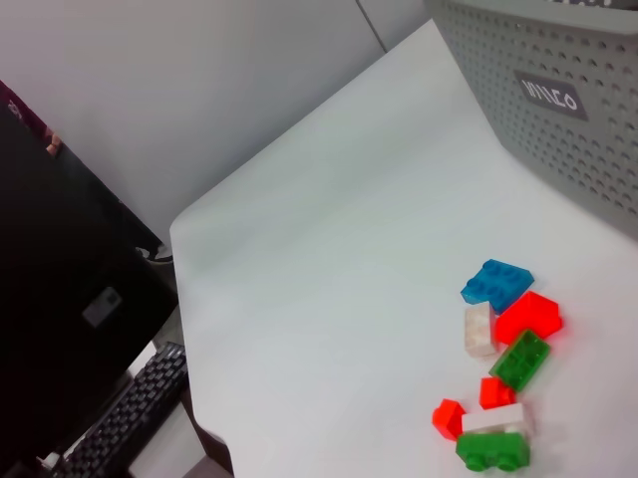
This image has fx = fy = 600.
**how far away is the white table seen at (329,298) from the storage bin seen at (558,111)
Measure in centimeters.**
Roughly 23.2cm

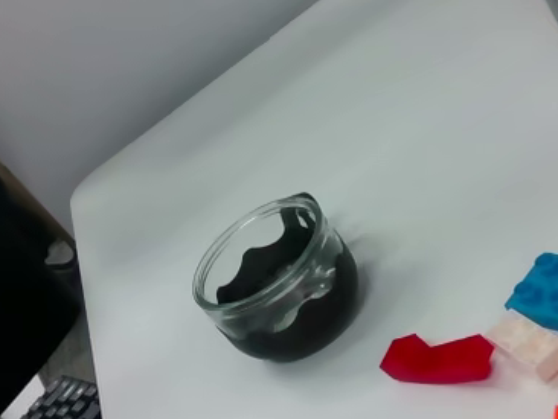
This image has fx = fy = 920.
**how far away is the teacup seen at (278,282) from pixel (147,317)
Measure in centimeters.**
Roughly 17.5cm

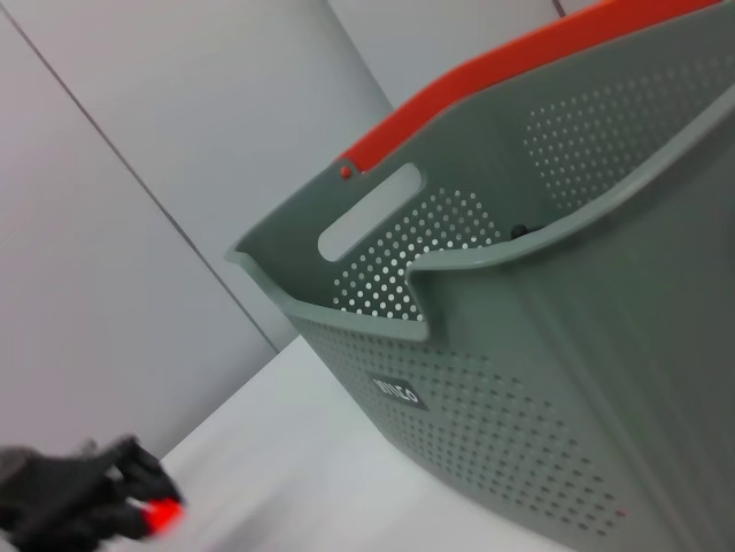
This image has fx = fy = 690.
**how far away is pixel (338,76) from pixel (706,223)
Measure in centimeters.**
Roughly 75.4cm

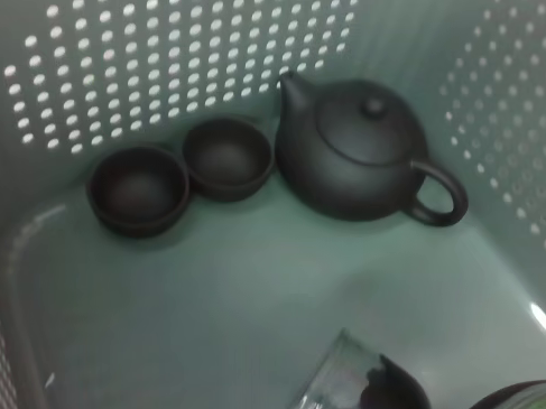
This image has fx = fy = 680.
**how far away is the black teapot seen at (364,156) from pixel (505,249)
Measure in centimeters.**
Roughly 9.4cm

